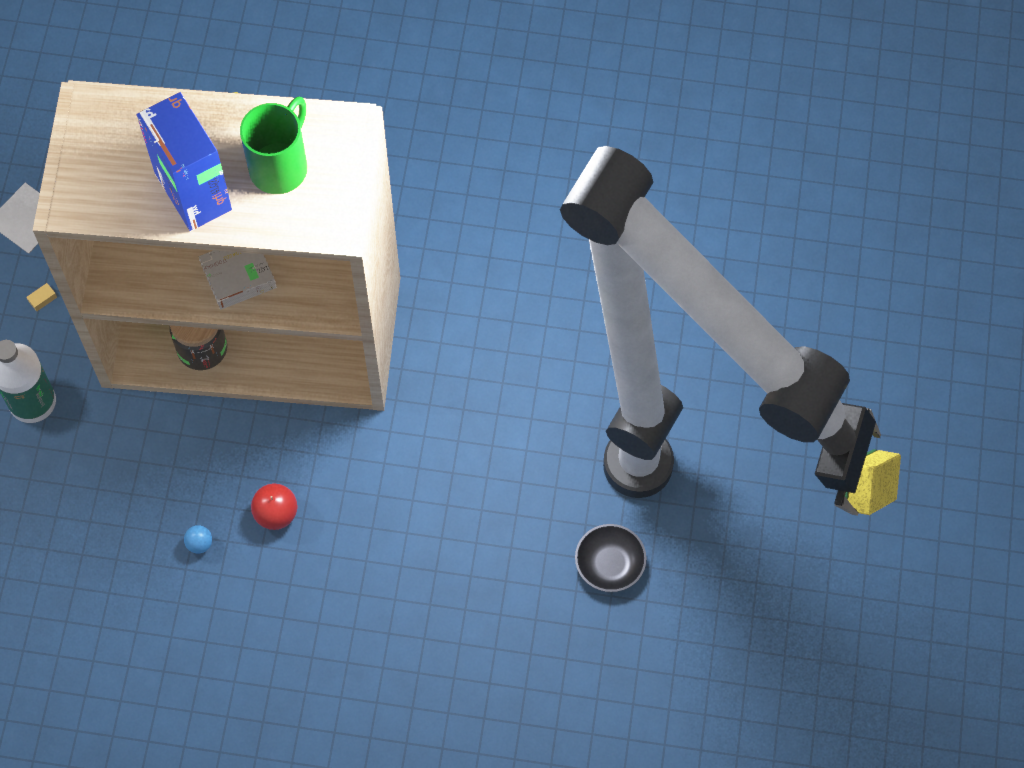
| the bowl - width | 0.1 metres |
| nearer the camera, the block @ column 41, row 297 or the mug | The mug |
